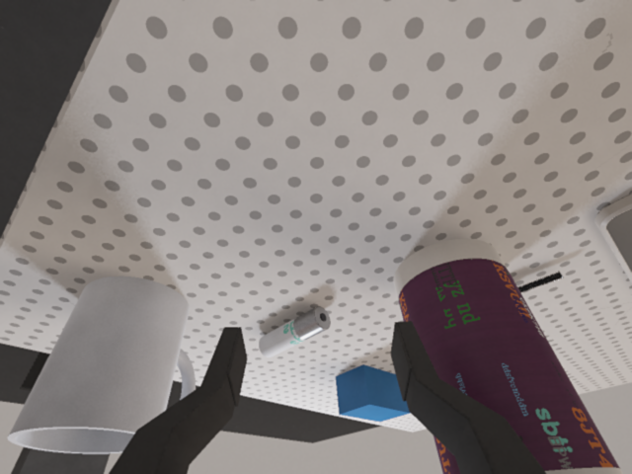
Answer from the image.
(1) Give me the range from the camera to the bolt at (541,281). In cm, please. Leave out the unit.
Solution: 21.6
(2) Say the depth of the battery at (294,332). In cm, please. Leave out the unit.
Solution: 23.9
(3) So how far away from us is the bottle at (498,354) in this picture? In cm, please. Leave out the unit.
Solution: 14.5
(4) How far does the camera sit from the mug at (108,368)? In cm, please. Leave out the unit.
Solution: 16.5
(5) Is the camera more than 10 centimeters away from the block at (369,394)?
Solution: yep
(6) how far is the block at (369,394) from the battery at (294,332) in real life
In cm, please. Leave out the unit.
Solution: 13.4
